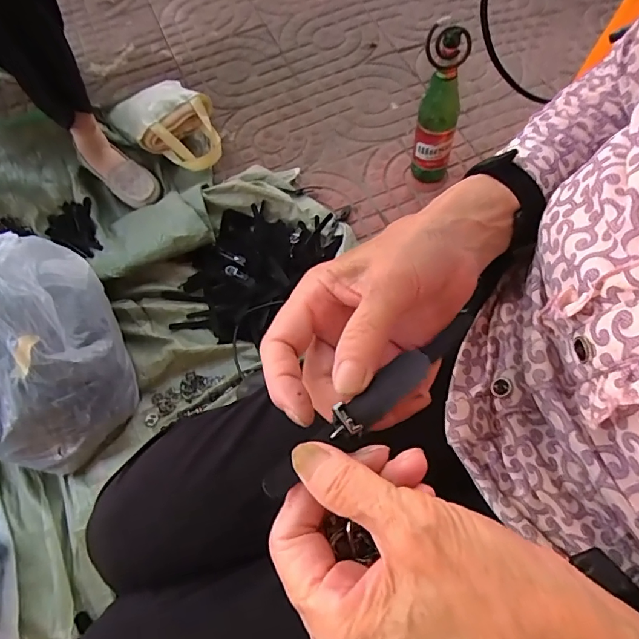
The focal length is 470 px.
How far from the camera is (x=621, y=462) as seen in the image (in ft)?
0.732

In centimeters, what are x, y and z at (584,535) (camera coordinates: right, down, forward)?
(14.1, 11.5, 24.9)

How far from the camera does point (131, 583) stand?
0.285 metres

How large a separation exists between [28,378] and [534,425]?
1.927 feet

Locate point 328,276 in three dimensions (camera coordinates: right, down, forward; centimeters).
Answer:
(0.5, -2.3, 25.0)

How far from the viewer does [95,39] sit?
3.537 ft

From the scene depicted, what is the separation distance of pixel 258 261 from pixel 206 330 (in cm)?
15.0

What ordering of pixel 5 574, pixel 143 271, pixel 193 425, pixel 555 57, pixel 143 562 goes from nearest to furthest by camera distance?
pixel 143 562, pixel 193 425, pixel 5 574, pixel 143 271, pixel 555 57

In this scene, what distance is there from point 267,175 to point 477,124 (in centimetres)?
46.2

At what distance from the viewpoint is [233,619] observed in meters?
0.259

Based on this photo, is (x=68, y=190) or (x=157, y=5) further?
(x=157, y=5)

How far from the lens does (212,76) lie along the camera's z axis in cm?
106.1

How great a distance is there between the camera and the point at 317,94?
41.36 inches

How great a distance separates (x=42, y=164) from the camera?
0.928 metres

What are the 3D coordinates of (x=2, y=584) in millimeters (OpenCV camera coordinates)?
(-412, 345, 606)

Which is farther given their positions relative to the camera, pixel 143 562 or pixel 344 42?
pixel 344 42

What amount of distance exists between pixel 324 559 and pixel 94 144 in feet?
2.899

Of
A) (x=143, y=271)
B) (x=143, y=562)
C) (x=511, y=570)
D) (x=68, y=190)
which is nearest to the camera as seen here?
(x=511, y=570)

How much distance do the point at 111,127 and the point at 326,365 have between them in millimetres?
944

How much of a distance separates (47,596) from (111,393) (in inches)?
10.55

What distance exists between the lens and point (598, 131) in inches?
12.13

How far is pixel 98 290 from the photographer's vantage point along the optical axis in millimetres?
686

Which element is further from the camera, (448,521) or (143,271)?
(143,271)
